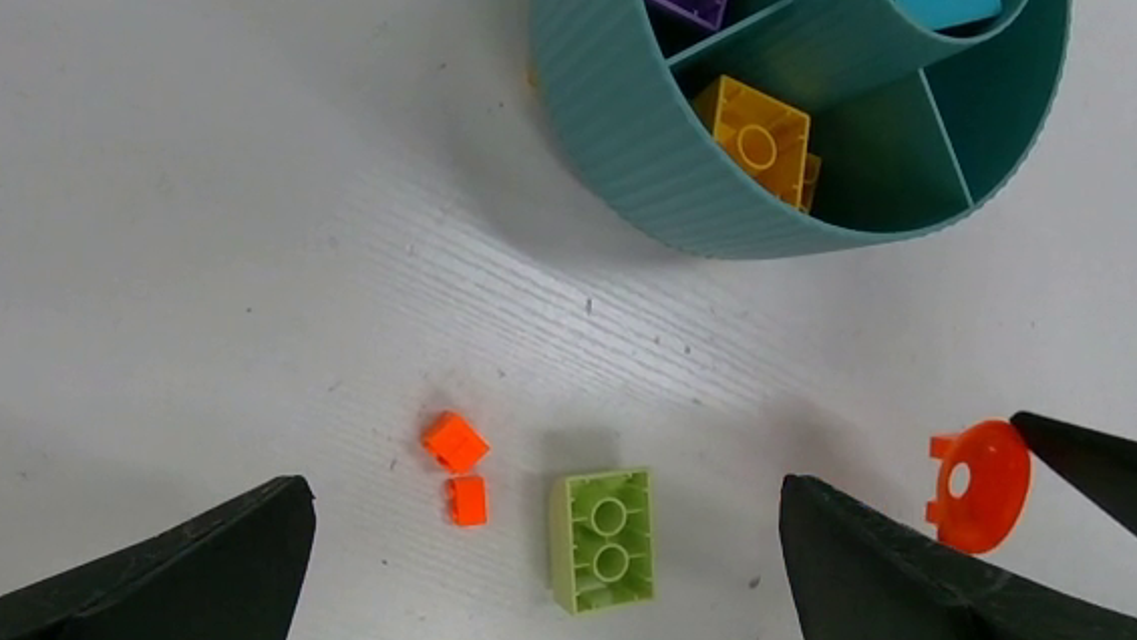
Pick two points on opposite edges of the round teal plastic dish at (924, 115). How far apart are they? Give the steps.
Actual span ~ 15.6 cm
Edges: (540, 86), (1055, 86)
Span in the image = 1055 - 540 = 515 px
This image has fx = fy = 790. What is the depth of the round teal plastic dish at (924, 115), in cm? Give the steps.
Distance = focal length * actual span / span in the image = 790 * 15.6 / 515 = 23.9 cm
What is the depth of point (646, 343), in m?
0.294
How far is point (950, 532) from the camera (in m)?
0.277
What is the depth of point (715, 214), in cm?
21.7
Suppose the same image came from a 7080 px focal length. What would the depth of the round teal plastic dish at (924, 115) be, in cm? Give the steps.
Distance = focal length * actual span / span in the image = 7080 * 15.6 / 515 = 214.5 cm
